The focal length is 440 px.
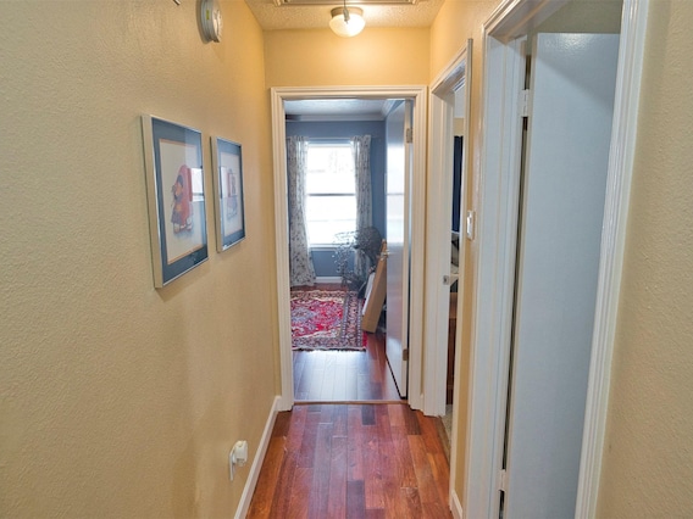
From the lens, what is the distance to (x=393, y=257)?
3.35 m

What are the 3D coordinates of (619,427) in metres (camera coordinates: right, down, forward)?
(0.50, 0.31, 0.81)

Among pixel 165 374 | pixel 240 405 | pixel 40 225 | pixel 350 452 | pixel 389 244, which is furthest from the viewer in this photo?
pixel 389 244

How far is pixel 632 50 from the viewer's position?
737mm

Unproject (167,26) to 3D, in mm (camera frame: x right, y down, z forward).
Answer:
(-494, -647, 1223)

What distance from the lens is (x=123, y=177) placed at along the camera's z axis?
0.98m

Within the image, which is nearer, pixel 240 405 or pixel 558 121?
pixel 558 121

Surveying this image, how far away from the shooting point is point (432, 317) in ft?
8.80

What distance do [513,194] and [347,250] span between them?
4658 mm

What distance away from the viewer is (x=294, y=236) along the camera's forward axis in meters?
6.18

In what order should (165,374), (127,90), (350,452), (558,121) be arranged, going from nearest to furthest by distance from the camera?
(127,90) < (165,374) < (558,121) < (350,452)

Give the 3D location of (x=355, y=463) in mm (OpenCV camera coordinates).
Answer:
(51, 1120, 2412)

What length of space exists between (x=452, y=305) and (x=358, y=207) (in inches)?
131

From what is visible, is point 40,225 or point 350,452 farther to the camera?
point 350,452

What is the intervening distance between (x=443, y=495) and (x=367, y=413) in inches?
32.6

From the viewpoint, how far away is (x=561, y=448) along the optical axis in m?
1.67

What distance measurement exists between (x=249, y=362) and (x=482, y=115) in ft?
5.02

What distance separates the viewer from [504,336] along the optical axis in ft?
5.38

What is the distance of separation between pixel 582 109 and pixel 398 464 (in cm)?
194

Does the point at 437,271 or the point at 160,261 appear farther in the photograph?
the point at 437,271

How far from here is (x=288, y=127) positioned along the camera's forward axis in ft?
19.8

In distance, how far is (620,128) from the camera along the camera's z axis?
2.51 ft

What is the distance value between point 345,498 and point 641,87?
2.09 m
